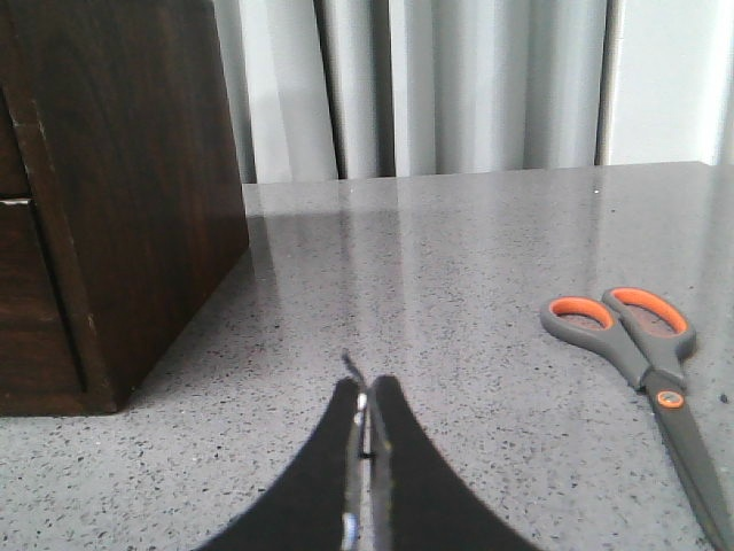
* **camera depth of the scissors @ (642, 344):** 11.7 inches.
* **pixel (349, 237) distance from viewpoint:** 20.7 inches.
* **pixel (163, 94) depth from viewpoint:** 13.6 inches.
